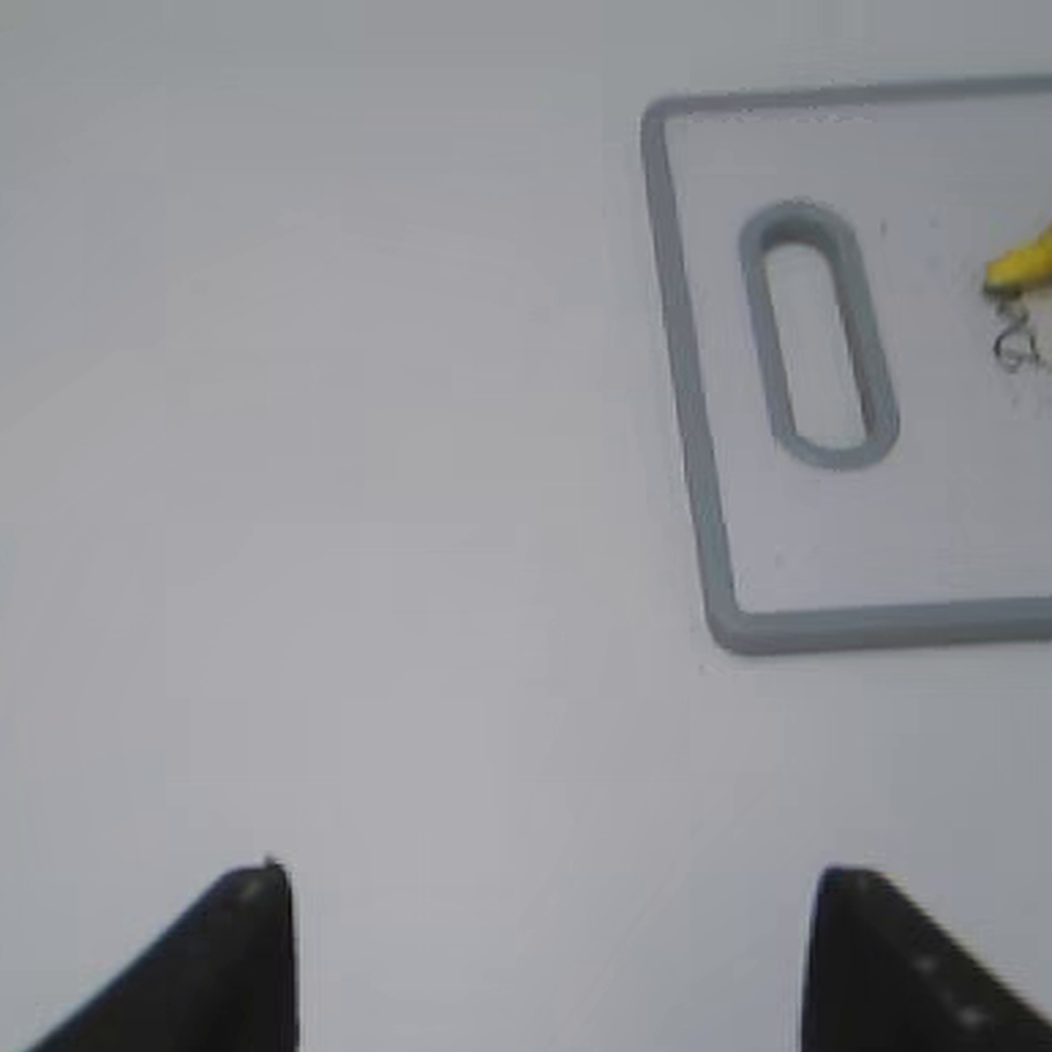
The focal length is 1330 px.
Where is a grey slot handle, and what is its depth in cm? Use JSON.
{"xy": [783, 224], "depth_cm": 46.5}
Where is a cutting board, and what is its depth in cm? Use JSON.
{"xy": [990, 502], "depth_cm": 40.6}
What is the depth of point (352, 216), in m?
0.48
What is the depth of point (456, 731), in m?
0.38
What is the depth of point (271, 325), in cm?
45.3
